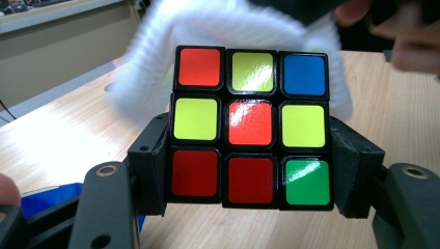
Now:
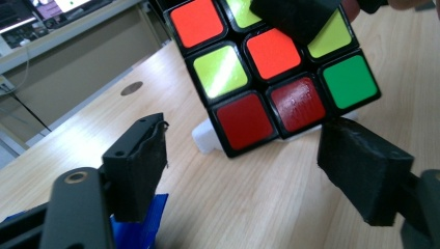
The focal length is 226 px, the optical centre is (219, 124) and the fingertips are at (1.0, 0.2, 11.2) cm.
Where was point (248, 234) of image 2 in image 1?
[225, 245]
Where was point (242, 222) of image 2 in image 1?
[219, 233]
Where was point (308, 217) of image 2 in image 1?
[281, 237]
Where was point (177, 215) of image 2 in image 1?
[156, 220]
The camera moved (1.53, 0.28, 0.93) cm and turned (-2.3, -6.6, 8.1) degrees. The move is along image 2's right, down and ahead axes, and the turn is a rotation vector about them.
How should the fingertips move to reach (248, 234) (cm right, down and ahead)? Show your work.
Match in image 1: (225, 245)
Lens distortion: small
With the camera's turn undone = (225, 245) rotated by (2.3, 6.6, -8.1) degrees = (267, 231)
Parallax in x = 267 - 248 = 19 px
Pixels from centre = 267 - 219 = 48 px
Depth = (focal length * move right - pixels from centre * move ahead) / parallax = (226 * 1.53 - 48 * 0.93) / 19 = (345.78 - 44.64) / 19 = 301.14 / 19 = 15.8 cm
Right of the camera = (x - centre x) * depth / focal length = (248 - 219) * 15.8 / 226 = 2.0 cm
Down from the camera = (y - centre y) * depth / focal length = (234 - 124) * 15.8 / 226 = 7.7 cm
From the fingertips = (right, down, depth) - fingertips = (2.0, 7.7, 15.8) - (1.0, 0.2, 11.2) = (1.0, 7.5, 4.6) cm
Would closing now pinch that exact spot? no
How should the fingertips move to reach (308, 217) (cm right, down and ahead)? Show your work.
Match in image 1: (281, 237)
Lens distortion: small
With the camera's turn undone = (281, 237) rotated by (2.3, 6.6, -8.1) degrees = (324, 219)
Parallax in x = 324 - 308 = 16 px
Pixels from centre = 324 - 219 = 105 px
Depth = (focal length * move right - pixels from centre * move ahead) / parallax = (226 * 1.53 - 105 * 0.93) / 16 = (345.78 - 97.65) / 16 = 248.13 / 16 = 15.5 cm
Right of the camera = (x - centre x) * depth / focal length = (308 - 219) * 15.5 / 226 = 6.1 cm
Down from the camera = (y - centre y) * depth / focal length = (217 - 124) * 15.5 / 226 = 6.4 cm
From the fingertips = (right, down, depth) - fingertips = (6.1, 6.4, 15.5) - (1.0, 0.2, 11.2) = (5.1, 6.2, 4.3) cm
Would closing now pinch that exact spot? no
